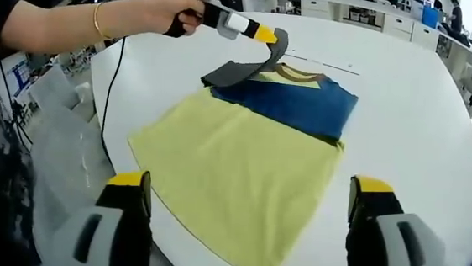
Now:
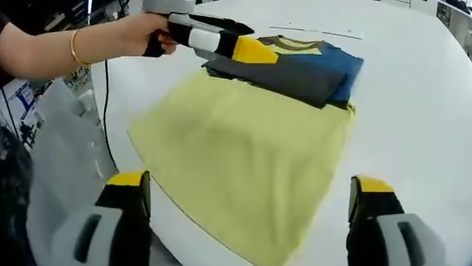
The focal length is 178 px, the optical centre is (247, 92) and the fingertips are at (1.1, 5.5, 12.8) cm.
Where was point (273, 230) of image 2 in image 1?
[262, 244]
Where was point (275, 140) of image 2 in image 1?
[269, 165]
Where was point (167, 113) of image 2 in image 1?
[169, 127]
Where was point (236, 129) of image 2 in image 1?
[235, 151]
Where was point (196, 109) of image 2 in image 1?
[198, 127]
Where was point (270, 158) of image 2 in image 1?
[263, 181]
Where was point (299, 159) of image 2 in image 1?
[290, 185]
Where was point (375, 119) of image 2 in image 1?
[361, 156]
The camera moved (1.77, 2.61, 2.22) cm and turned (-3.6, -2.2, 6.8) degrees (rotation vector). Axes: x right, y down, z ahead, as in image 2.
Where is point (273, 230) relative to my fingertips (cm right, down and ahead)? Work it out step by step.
Match in image 1: (262, 244)
Lens distortion: too large to triangulate
Depth by eye: about 13.8 cm
Right of the camera: about 2.6 cm
Down from the camera: about 13.7 cm
From the fingertips = (right, down, depth) - fingertips = (2.6, 13.7, 13.8) - (1.1, 5.5, 12.8) = (1.5, 8.2, 1.0) cm
Between the fingers? no
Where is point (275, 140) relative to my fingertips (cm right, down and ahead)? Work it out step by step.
Match in image 1: (269, 165)
Lens distortion: too large to triangulate
Depth by eye: about 22.6 cm
Right of the camera: about 3.7 cm
Down from the camera: about 6.3 cm
From the fingertips = (right, down, depth) - fingertips = (3.7, 6.3, 22.6) - (1.1, 5.5, 12.8) = (2.6, 0.8, 9.8) cm
Between the fingers? no
